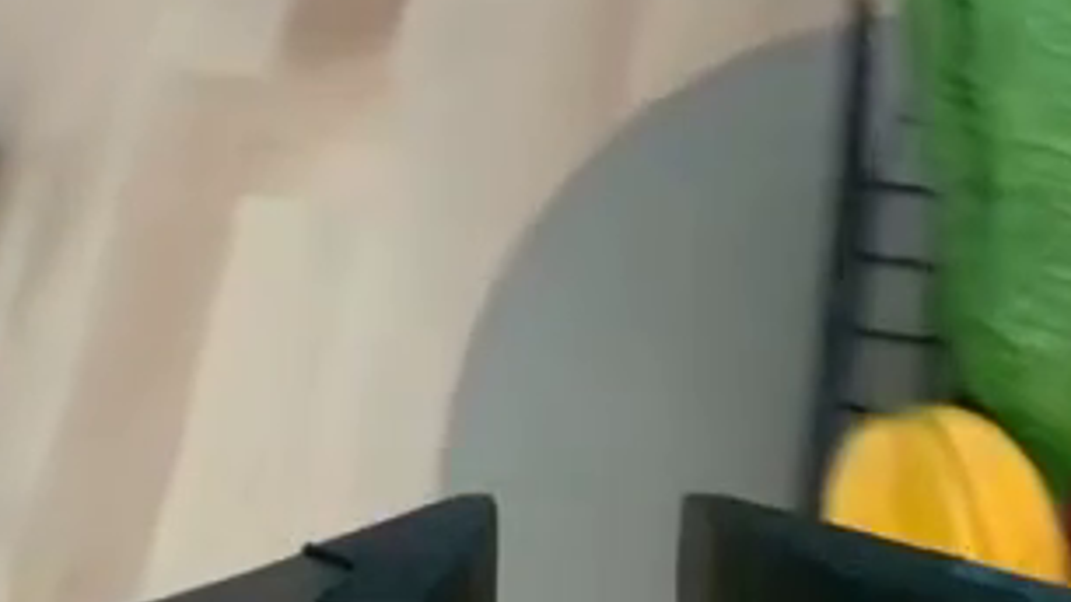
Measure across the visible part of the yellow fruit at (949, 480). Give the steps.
True size ≈ 6.6 cm
Endpoints: (843, 451), (1055, 509)
Size in pixels = √((1055 − 843)² + (509 − 451)²) = 220 px
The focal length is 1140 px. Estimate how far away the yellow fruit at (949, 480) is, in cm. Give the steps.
Distance = focal length × true size / size in pixels = 1140 × 6.6 / 220 = 34.2 cm
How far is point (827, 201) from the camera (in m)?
0.43
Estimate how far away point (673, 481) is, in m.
0.41
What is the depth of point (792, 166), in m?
0.43
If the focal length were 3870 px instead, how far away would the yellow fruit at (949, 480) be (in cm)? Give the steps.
Distance = focal length × true size / size in pixels = 3870 × 6.6 / 220 = 116.1 cm
